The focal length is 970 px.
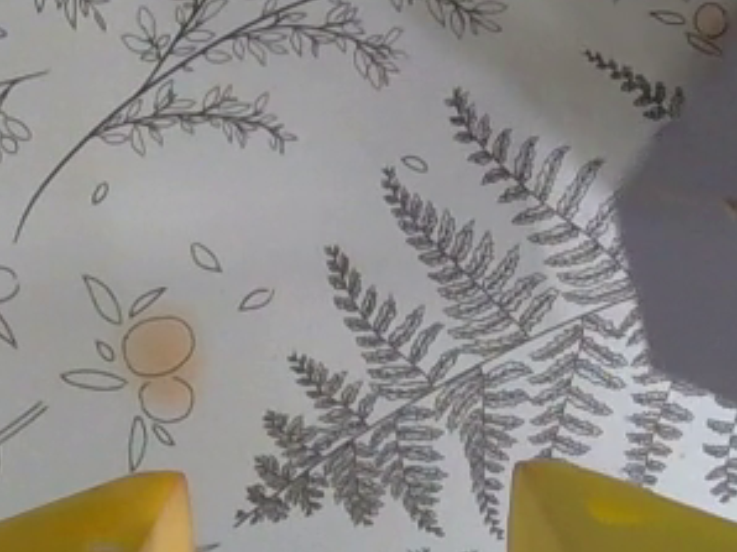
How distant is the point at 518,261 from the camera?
191 mm

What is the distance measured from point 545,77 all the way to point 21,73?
0.10 metres

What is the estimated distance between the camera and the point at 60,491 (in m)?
0.18

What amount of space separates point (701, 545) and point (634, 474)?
5.30 inches

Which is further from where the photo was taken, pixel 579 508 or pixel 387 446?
pixel 387 446

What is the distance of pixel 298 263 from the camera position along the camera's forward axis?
18.1 centimetres

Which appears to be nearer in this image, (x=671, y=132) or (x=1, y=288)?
(x=1, y=288)

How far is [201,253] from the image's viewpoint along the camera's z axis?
17.6 centimetres

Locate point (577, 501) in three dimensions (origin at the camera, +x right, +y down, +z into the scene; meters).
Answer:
(0.018, 0.019, 0.085)

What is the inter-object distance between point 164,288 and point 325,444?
0.04 metres

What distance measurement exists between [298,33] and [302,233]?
3.7 centimetres

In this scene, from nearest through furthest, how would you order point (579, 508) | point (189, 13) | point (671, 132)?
point (579, 508) → point (189, 13) → point (671, 132)

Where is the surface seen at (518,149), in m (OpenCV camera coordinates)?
(0.029, -0.025, 0.187)

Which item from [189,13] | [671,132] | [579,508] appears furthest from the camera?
[671,132]

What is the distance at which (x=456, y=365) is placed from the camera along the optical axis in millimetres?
192

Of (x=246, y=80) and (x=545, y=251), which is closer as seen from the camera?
(x=246, y=80)

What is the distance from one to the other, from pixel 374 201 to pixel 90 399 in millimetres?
63

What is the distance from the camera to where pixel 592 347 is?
199 millimetres

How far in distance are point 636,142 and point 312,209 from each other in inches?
2.64

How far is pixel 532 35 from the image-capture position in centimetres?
18.3

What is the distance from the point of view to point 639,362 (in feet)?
0.66

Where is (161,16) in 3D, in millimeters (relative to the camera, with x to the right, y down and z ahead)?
(-37, -46, 166)

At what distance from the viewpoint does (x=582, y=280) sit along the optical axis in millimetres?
195
